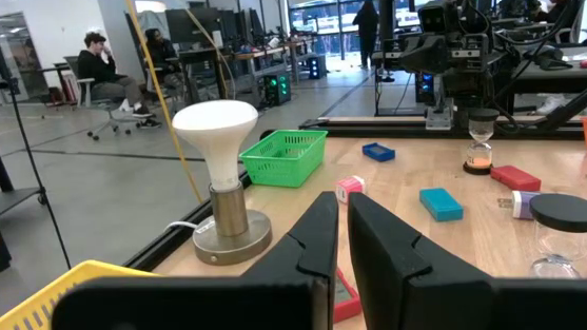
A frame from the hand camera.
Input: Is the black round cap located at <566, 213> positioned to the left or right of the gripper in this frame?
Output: With the gripper as reference, the black round cap located at <566, 213> sits to the right.
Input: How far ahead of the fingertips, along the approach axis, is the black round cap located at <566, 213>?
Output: The approach depth from the fingertips to the black round cap located at <566, 213> is about 12.2 centimetres.
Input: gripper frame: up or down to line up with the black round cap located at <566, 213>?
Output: To aim directly at the black round cap located at <566, 213>, the end effector must shift, in its own frame, down.
